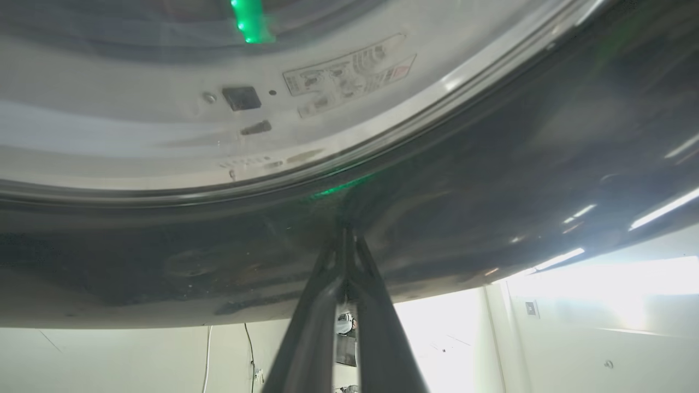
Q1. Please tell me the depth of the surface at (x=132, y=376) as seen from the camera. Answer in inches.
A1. Approx. 22.3 inches.

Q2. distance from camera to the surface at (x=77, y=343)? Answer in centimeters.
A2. Approx. 47.4 centimeters.

